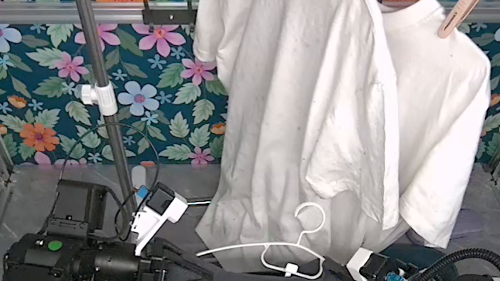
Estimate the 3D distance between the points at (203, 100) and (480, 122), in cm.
62.8
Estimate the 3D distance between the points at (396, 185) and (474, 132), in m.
0.112
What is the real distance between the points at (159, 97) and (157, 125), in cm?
8.0
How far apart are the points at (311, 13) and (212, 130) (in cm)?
54.5
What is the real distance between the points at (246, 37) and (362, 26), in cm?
25.5
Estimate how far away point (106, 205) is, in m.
0.683
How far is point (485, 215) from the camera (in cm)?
113.4
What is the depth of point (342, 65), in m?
0.636
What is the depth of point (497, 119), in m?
1.164
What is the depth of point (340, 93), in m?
0.659
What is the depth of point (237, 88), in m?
0.896
